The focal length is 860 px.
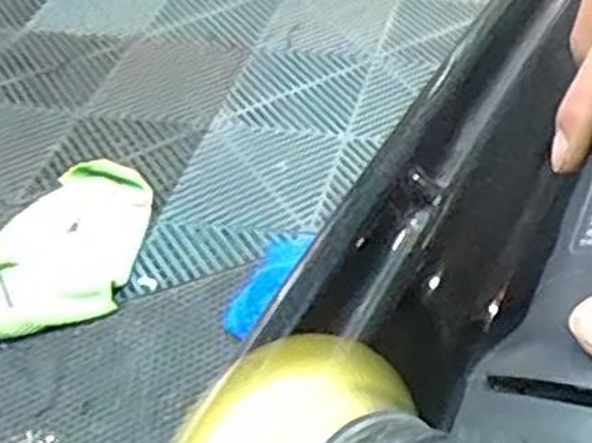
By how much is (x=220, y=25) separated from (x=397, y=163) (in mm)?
1041

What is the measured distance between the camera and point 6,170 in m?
1.197

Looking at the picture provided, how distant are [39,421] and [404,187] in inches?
24.95

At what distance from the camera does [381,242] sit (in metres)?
0.390

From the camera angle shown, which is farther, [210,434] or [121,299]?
[121,299]

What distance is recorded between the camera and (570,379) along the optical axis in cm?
21.7

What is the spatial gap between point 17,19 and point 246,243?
627mm

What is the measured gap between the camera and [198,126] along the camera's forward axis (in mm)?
1229

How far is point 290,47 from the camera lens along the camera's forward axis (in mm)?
1339

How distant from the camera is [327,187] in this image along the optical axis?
1.107 metres

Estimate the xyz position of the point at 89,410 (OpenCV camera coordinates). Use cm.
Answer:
(-20.1, 19.1, 91.3)

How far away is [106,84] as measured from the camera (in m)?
1.330

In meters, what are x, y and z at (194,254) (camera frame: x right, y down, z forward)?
(-0.116, 0.039, 1.062)

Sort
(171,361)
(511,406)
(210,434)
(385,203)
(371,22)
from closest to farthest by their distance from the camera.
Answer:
1. (511,406)
2. (210,434)
3. (385,203)
4. (171,361)
5. (371,22)

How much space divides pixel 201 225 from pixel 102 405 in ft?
0.864

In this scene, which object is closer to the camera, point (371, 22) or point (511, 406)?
point (511, 406)

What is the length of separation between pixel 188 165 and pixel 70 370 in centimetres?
33.2

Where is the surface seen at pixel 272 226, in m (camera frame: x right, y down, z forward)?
(-0.025, 0.007, 1.073)

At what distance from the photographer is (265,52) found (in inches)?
53.06

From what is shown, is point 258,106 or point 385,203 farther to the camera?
point 258,106

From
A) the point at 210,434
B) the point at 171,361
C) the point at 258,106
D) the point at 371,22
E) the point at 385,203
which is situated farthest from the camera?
the point at 371,22

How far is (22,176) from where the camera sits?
3.918ft
